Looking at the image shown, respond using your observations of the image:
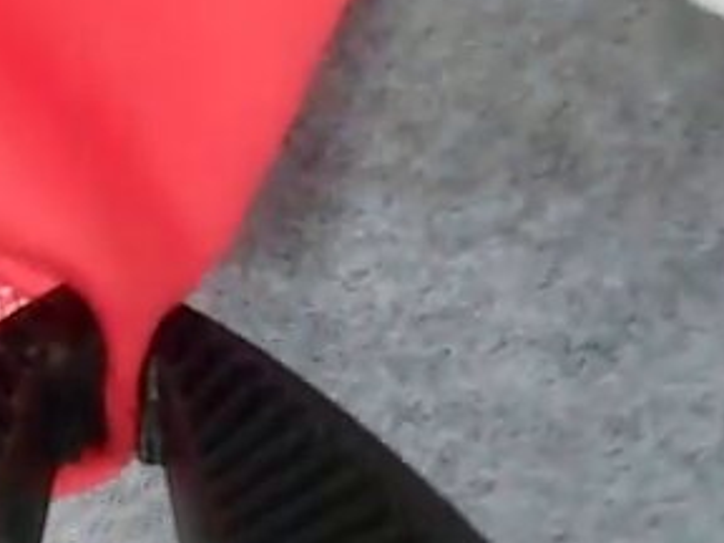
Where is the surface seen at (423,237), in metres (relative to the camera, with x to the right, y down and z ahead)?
(0.008, -0.004, 0.151)

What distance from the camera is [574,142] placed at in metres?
0.145

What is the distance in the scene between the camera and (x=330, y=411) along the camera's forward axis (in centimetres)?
11.3

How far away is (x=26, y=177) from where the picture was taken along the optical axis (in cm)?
13.0

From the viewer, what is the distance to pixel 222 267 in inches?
5.97

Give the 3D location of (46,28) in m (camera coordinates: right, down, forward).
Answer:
(-0.036, -0.028, 0.126)

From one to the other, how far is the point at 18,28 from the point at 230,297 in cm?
4.8

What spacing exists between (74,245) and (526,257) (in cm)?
5.9

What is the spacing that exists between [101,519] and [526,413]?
2.58 inches

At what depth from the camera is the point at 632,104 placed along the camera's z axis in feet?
0.468

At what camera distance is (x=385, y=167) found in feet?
0.475

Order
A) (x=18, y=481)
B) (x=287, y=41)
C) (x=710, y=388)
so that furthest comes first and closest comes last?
(x=710, y=388) → (x=287, y=41) → (x=18, y=481)

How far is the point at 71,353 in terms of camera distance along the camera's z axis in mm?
118

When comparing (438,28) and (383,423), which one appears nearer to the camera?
(438,28)

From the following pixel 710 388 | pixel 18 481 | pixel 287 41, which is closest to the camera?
pixel 18 481

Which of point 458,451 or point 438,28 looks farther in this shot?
point 458,451

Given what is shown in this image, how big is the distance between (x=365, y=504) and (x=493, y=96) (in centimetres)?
5.9

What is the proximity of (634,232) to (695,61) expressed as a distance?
2.4 centimetres

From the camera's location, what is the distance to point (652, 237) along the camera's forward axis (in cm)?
15.4

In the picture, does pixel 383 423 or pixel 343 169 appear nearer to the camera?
pixel 343 169

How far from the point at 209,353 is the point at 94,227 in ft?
0.074

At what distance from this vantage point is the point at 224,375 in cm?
11.9

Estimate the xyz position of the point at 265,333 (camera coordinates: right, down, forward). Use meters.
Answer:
(-0.013, 0.009, 0.158)
